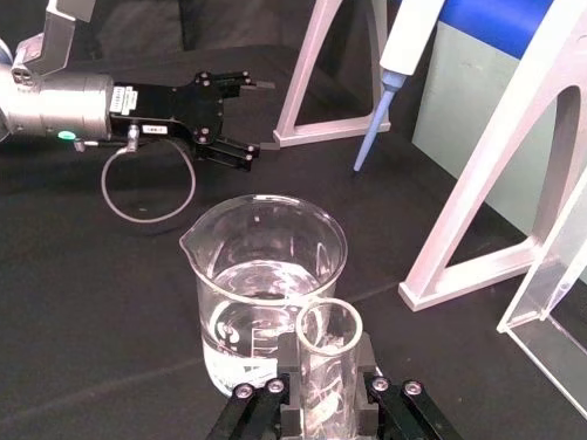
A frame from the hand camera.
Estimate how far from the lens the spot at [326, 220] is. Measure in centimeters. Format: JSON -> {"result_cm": 29.7}
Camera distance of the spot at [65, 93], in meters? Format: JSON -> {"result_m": 0.369}
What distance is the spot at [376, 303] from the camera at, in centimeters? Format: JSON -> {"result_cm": 40.6}
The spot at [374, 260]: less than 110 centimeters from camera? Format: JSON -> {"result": true}
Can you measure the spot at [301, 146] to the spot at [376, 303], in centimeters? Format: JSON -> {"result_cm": 25.2}
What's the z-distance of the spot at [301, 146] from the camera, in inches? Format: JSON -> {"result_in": 23.0}
